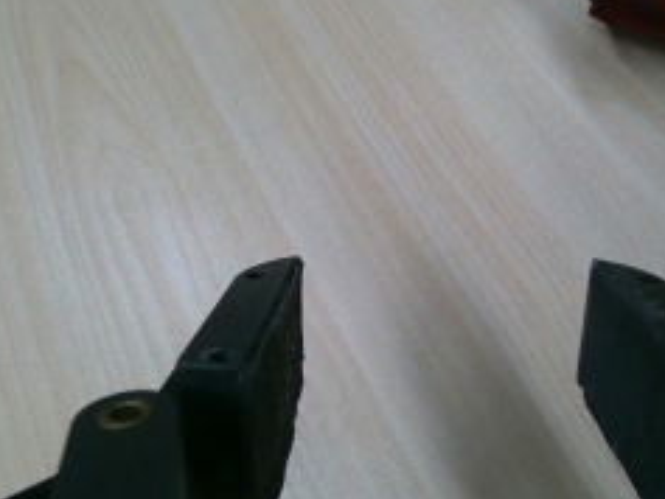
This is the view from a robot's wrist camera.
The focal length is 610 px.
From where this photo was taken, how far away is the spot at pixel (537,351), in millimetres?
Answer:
Approx. 138 mm
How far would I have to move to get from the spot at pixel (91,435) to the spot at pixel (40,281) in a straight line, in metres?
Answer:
Approx. 0.128 m
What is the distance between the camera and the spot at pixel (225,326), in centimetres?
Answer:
Approx. 8.2 cm
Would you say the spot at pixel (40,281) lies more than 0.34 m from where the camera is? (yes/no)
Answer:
No
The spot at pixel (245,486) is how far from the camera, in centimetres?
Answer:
Approx. 7.4 cm
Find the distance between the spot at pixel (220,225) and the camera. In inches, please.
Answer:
Approx. 6.7 in
